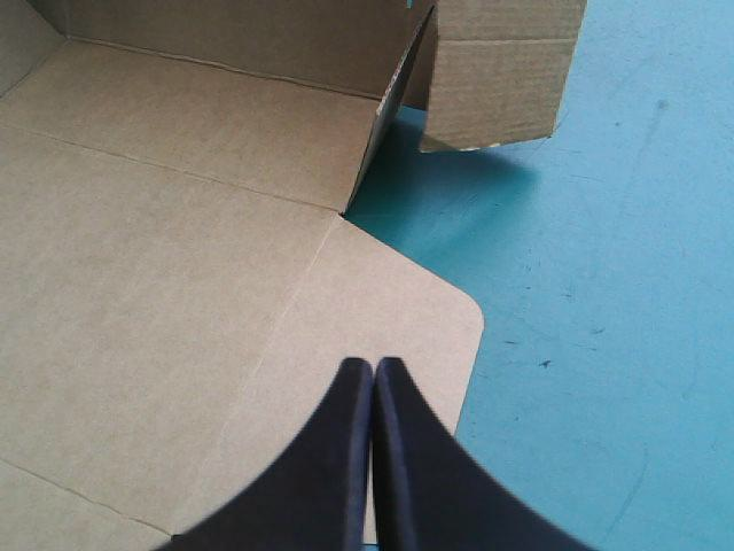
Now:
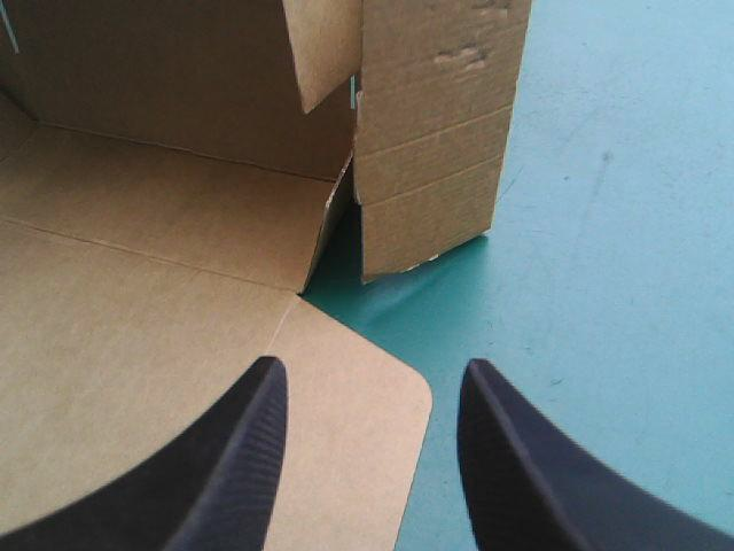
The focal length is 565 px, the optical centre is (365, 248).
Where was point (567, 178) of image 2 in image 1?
[618, 124]
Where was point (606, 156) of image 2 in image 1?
[661, 104]
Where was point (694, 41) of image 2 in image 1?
out of view
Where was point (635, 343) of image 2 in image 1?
[686, 297]
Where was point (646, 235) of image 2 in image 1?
[702, 187]
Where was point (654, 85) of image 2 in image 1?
[715, 34]
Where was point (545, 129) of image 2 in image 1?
[596, 72]
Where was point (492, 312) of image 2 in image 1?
[531, 256]
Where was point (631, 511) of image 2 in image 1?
on the gripper
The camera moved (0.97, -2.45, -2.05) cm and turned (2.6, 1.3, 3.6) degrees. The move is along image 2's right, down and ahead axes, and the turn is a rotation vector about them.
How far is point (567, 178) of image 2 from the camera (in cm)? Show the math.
Match in image 1: (618, 124)
Lens distortion: small
Without the rotation = (618, 124) rotated by (-2.6, -1.3, -3.6) degrees = (593, 137)
Shift in y = 137 - 178 = -41 px
Pixels from centre = 137 - 248 = -111 px
Depth = (focal length * move down - pixels from centre * move ahead) / shift = (565 * (-2.45) - (-111) * (-2.05)) / (-41) = (-1384.25 - 227.55) / (-41) = -1611.8 / (-41) = 39.3 cm
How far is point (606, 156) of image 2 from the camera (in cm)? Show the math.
Match in image 1: (661, 104)
Lens distortion: small
Without the rotation = (661, 104) rotated by (-2.6, -1.3, -3.6) degrees = (633, 115)
Shift in y = 115 - 156 = -41 px
Pixels from centre = 115 - 248 = -133 px
Depth = (focal length * move down - pixels from centre * move ahead) / shift = (565 * (-2.45) - (-133) * (-2.05)) / (-41) = (-1384.25 - 272.65) / (-41) = -1656.9 / (-41) = 40.4 cm
